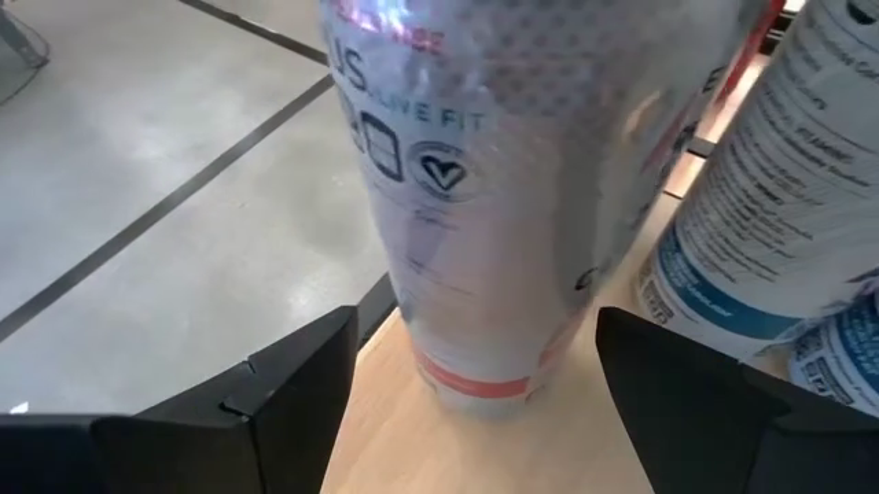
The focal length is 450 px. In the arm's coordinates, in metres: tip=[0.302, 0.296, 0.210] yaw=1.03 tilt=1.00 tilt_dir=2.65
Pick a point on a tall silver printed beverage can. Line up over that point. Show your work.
Tall silver printed beverage can: pixel (511, 220)
Where the gripper would land: (483, 372)
Gap right in the image ≈ 0.004 m
Gap up in the image ≈ -0.007 m, after correcting for the viewing angle (in raw pixels, the point is above the landing spot)
Image right, in the arm's axes = (cos(yaw), sin(yaw)) = (cos(1.03), sin(1.03)) = (0.515, 0.857)
Image up, in the arm's axes = (-sin(yaw), cos(yaw)) = (-0.857, 0.515)
Move = gap right × image right + gap up × image up = 0.004 × (0.515, 0.857) + (-0.007) × (-0.857, 0.515) = (0.008, 0.000) m
Goal = tip + move = (0.302, 0.296) + (0.008, 0.000) = (0.310, 0.296) m
Length of the move = √(0.008² + 0.000²) = 0.008 m
Lined up before the move (within 0.02 m)? 0.008 < 0.02, so yes
